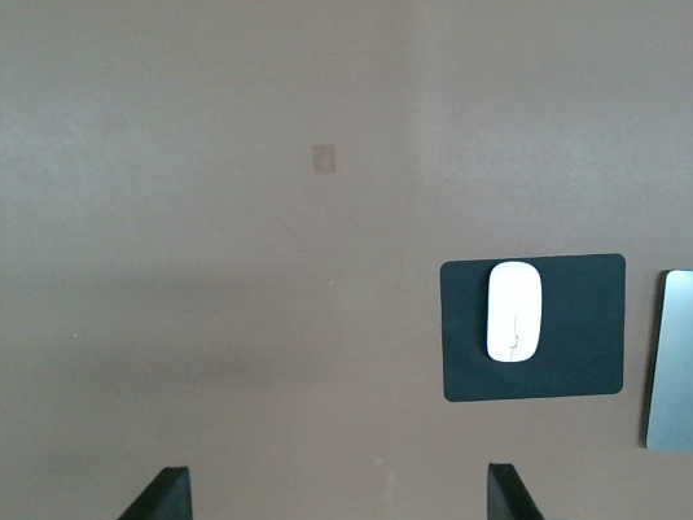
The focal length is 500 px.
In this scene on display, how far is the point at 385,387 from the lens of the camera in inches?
22.46

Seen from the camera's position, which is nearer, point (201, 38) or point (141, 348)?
point (201, 38)

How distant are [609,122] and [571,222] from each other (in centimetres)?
11.2

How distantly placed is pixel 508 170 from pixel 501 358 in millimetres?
208

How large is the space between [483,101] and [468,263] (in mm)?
174

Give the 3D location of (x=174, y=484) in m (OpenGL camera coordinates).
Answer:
(-0.047, -0.062, -0.138)

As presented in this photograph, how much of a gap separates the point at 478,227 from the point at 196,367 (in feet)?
1.171

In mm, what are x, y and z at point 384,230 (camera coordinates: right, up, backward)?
(42, 32, -555)

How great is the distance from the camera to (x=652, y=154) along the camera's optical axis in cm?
53.1

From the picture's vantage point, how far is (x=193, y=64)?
54.9cm

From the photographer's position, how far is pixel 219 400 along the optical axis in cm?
58.2

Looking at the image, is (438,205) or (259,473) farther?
(259,473)

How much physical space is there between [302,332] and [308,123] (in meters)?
0.229

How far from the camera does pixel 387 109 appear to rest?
542mm

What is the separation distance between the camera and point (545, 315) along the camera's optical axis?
1.816ft

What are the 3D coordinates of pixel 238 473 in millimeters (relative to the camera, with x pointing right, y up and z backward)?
(-127, -254, -589)

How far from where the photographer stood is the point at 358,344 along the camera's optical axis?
1.862ft

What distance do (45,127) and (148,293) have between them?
20.7 centimetres

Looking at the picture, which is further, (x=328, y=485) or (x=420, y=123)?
(x=328, y=485)

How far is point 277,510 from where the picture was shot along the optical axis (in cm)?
59.1

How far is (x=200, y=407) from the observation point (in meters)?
0.584
